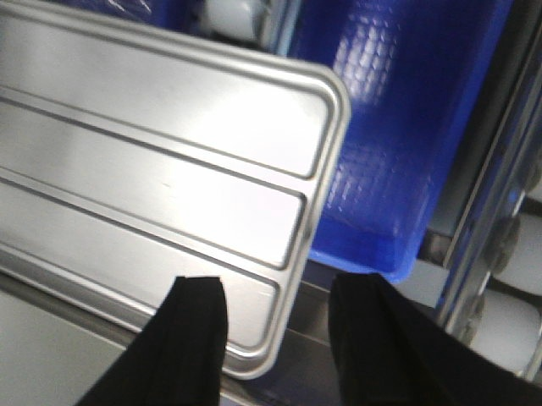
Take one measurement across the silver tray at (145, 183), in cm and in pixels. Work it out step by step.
True span ≈ 13.2 cm
Edge pixels: (114, 320), (180, 35)
Apparent span = √((180 - 114)² + (320 - 35)²) = 293 px
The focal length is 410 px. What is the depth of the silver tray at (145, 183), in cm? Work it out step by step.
Distance from the camera = focal length × true span / apparent span = 410 × 13.2 / 293 = 18.5 cm
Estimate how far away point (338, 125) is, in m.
0.159
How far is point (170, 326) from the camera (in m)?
0.085
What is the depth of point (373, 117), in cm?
66.6
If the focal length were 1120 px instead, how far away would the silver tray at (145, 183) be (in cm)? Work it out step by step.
Distance from the camera = focal length × true span / apparent span = 1120 × 13.2 / 293 = 50.5 cm
